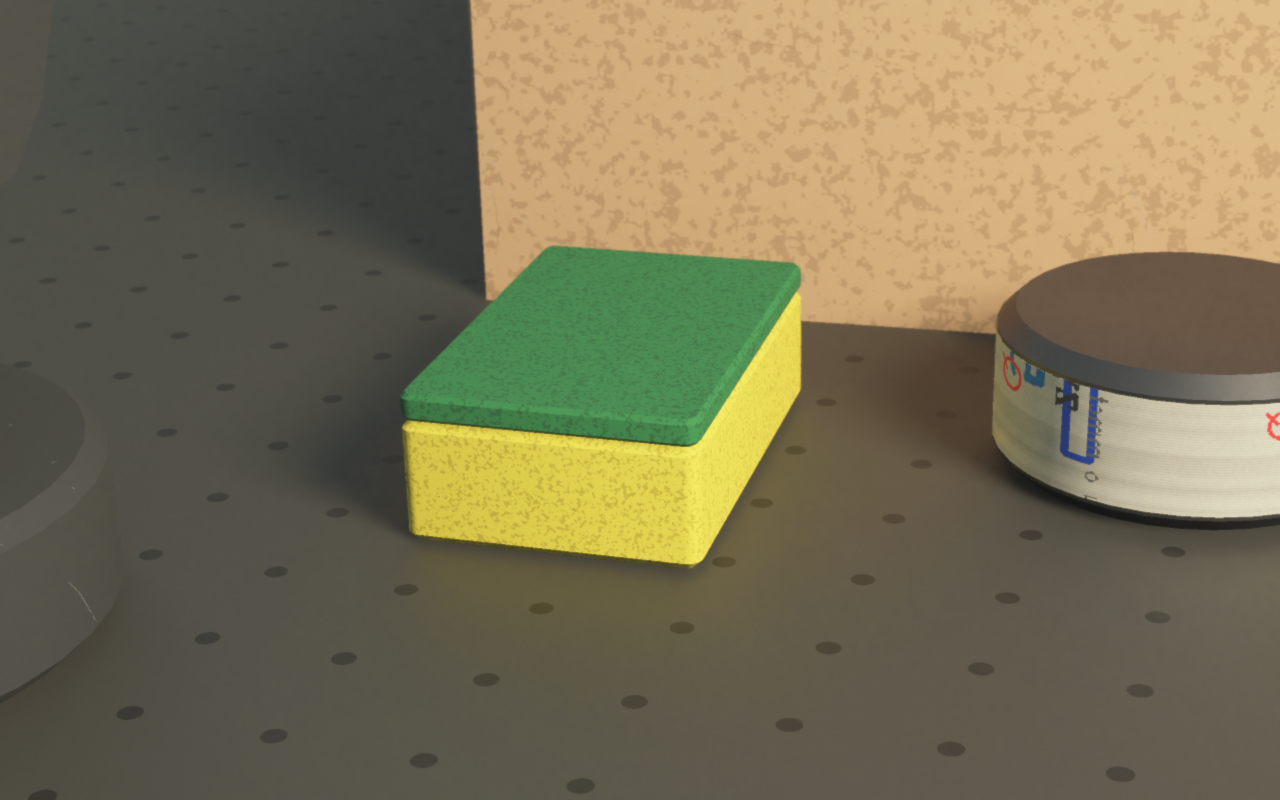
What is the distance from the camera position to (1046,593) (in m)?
0.438

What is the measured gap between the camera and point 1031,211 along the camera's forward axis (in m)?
0.554

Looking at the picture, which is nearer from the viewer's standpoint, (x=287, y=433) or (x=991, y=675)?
(x=991, y=675)

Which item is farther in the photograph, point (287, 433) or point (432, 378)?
point (287, 433)

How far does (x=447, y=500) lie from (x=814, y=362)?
130 millimetres

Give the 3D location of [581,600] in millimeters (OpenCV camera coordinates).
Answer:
(-12, 40, 439)

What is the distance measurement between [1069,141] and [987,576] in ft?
0.478

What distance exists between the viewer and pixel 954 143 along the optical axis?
553 millimetres

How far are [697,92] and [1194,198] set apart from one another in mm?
127

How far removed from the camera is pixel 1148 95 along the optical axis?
536 millimetres

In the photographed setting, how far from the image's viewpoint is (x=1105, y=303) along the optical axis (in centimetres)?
48.8

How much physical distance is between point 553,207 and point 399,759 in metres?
0.231

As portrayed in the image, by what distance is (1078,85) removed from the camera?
539 millimetres

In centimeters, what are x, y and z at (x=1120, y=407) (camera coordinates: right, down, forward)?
(9.9, 0.2, 45.3)

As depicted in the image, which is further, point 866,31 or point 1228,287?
point 866,31

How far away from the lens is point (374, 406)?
53.4 cm

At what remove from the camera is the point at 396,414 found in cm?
52.9
